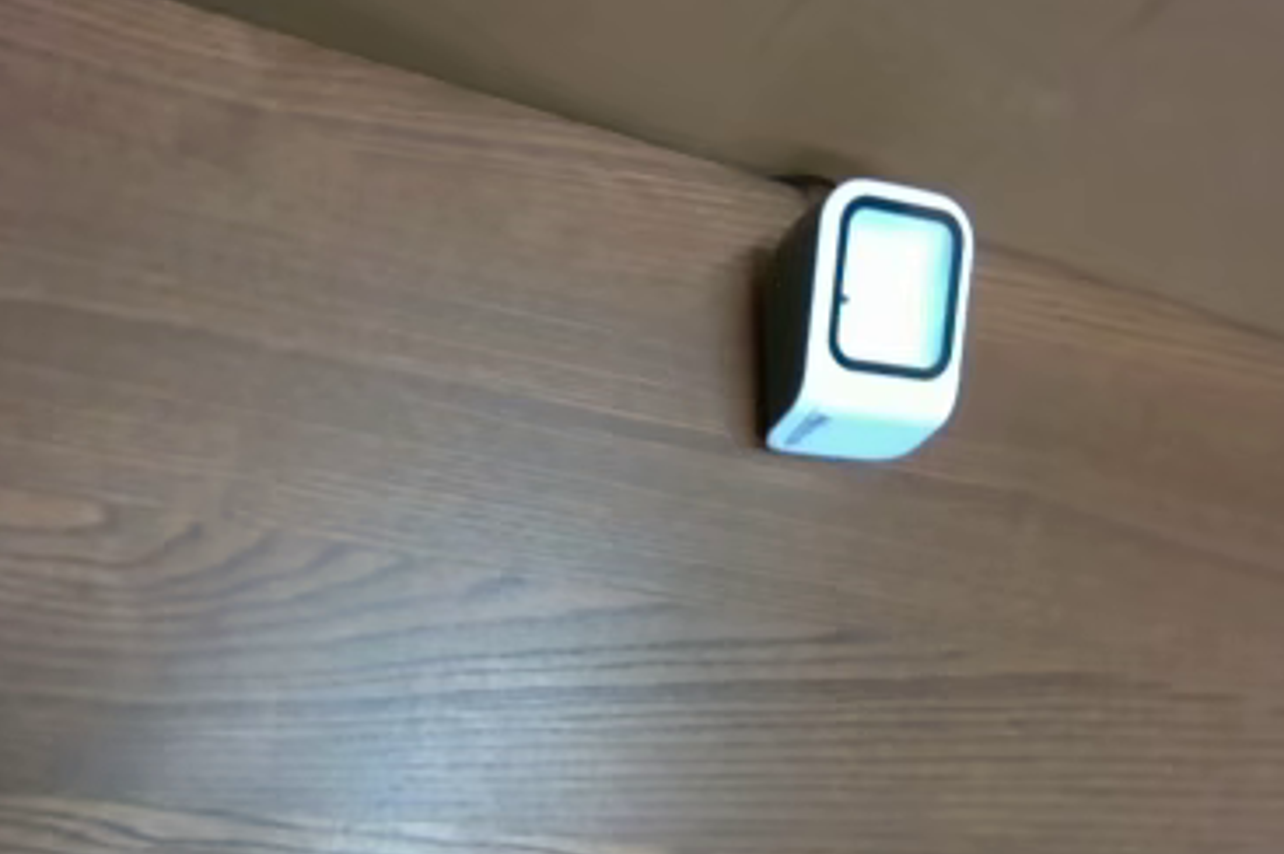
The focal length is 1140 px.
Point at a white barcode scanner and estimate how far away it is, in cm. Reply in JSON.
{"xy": [865, 302], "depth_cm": 55.5}
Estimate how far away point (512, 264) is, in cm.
57.3
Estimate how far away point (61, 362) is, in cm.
48.4
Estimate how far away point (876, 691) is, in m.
0.603
